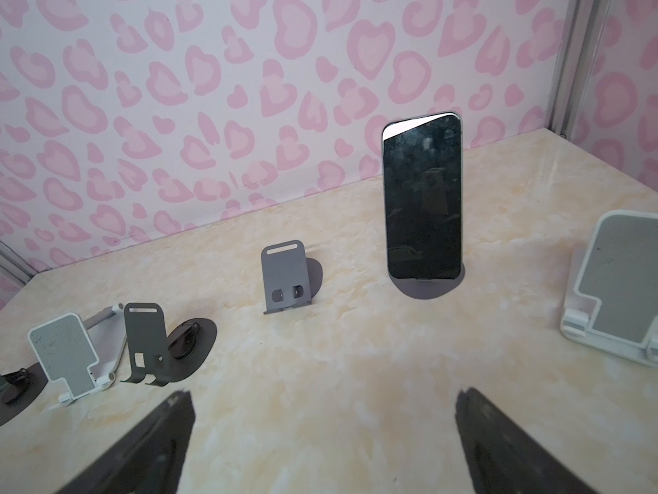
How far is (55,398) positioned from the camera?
0.352 metres

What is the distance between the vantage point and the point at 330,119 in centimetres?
49.5

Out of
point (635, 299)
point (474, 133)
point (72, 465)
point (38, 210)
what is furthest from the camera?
point (38, 210)

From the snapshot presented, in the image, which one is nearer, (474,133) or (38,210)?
(474,133)

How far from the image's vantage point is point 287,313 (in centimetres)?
34.9

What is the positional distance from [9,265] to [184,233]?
0.462 metres

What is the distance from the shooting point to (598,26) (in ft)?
1.318

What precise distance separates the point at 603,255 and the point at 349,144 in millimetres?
397

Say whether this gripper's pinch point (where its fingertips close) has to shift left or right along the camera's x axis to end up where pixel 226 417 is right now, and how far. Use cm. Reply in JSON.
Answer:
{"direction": "left", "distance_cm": 10.0}

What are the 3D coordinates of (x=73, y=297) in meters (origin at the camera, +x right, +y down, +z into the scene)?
(-0.491, 0.090, 0.518)

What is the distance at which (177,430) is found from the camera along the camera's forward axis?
0.274 feet

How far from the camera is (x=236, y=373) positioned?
1.008ft

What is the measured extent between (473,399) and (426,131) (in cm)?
22.7

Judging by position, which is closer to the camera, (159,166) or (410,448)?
(410,448)

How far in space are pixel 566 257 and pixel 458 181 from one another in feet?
0.514

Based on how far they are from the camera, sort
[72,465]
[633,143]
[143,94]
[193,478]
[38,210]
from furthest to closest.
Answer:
1. [38,210]
2. [143,94]
3. [633,143]
4. [72,465]
5. [193,478]

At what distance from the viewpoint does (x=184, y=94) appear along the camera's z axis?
18.21 inches

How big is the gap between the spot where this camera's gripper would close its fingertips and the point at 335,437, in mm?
177

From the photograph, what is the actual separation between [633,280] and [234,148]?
1.786 feet

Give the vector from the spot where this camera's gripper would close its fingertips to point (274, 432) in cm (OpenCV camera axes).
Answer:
(-4.7, 10.9, 15.9)

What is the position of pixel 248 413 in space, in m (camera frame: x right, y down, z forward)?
(-0.080, 0.155, 0.272)

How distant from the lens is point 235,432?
263 millimetres

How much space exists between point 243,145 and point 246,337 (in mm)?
339

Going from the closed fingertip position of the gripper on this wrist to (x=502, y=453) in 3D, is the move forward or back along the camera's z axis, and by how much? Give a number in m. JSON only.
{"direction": "back", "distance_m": 0.023}

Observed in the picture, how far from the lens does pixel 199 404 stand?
29.2 cm

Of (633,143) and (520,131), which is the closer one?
(633,143)

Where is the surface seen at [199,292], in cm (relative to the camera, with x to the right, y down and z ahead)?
(-20.1, 6.6, 42.3)
